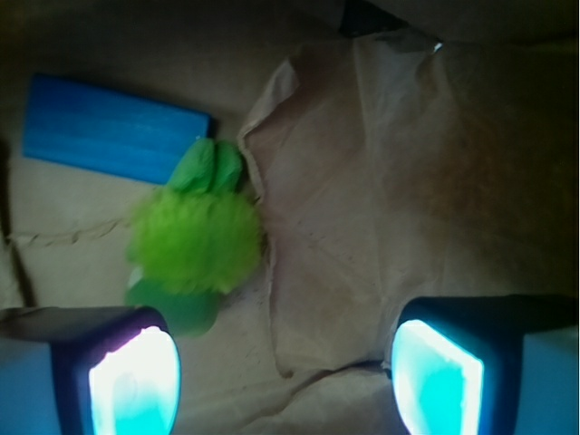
(1) I need to know if the green animal at pixel (195, 241) is closer than 4 centimetres to the camera. True or false?
Solution: false
(2) How far is the blue block at pixel (114, 140) to the green animal at pixel (195, 241)?
Solution: 5 centimetres
(3) depth of point (426, 160)
Solution: 13 centimetres
(4) Depth estimate for the blue block at pixel (114, 140), please.
Solution: 10 centimetres
(5) In this picture, how far from the camera is point (43, 45)?
Solution: 10 centimetres
(6) how far point (91, 184) from point (314, 70)
Solution: 10 centimetres
(7) What's the range from the camera to point (314, 70)?
Solution: 12 centimetres
(8) Report the point-to-point distance between point (53, 175) and point (426, 160).
Solution: 15 centimetres
